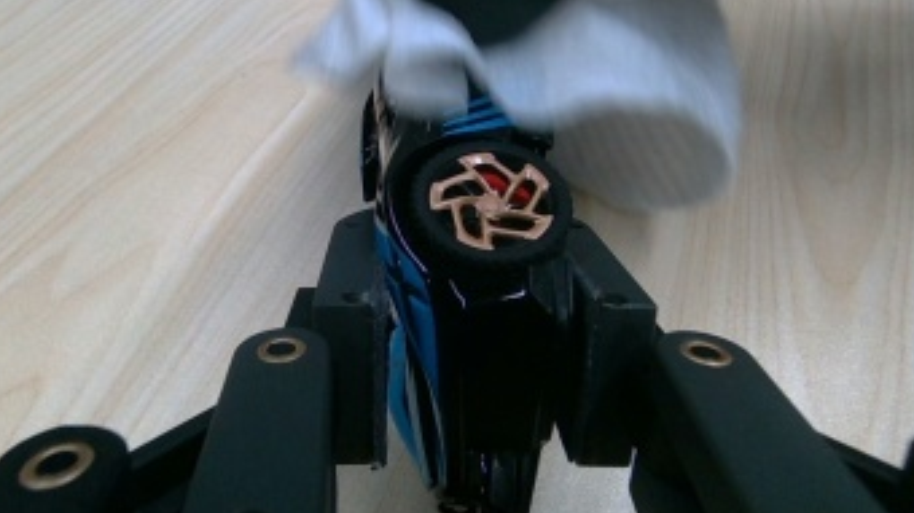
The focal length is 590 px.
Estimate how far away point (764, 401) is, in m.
0.060
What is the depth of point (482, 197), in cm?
6.9
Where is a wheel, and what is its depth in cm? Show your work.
Location: (490, 197)
Edges: (409, 205), (571, 205)
Apparent size = 571 - 409 = 162 px
True size: about 1.9 cm
Depth = focal length * true size / apparent size = 590 * 1.9 / 162 = 6.9 cm
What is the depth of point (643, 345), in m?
0.070
